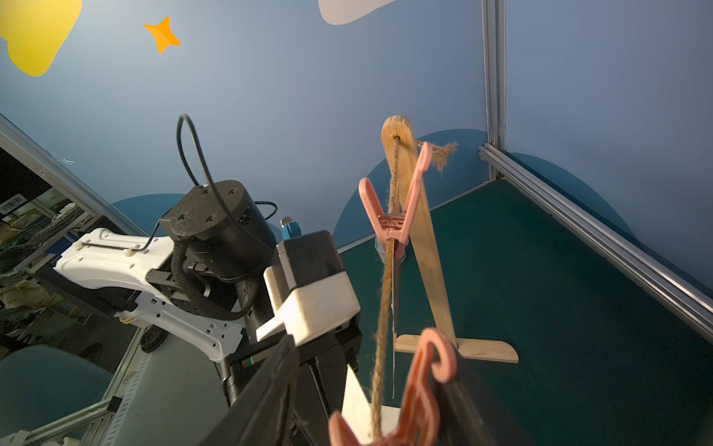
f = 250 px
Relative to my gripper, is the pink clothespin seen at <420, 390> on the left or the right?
right
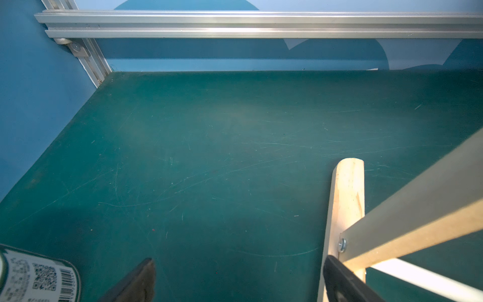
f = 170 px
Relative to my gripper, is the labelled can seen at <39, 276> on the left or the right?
left
